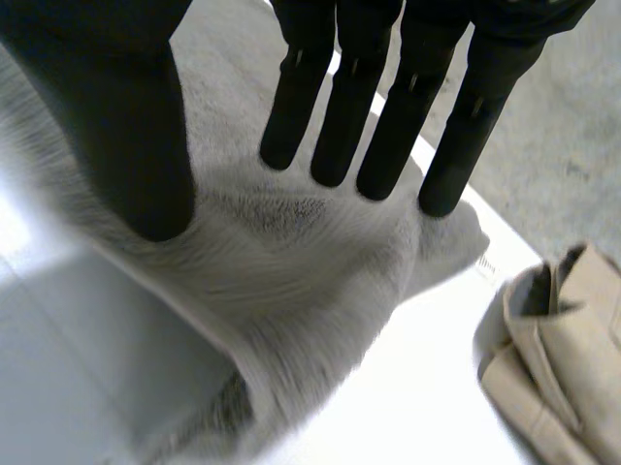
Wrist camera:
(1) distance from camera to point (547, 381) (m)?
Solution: About 0.189 meters from the camera.
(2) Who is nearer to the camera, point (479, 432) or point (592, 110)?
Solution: That's point (479, 432).
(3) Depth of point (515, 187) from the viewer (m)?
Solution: Roughly 0.507 meters.
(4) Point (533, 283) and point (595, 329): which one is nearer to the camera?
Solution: Point (595, 329) is nearer the lens.
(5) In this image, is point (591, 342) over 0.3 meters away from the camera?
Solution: No.
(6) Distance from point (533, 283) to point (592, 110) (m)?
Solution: Best guess: 0.280 meters.
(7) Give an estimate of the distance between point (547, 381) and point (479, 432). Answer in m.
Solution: Straight line: 0.043 meters.
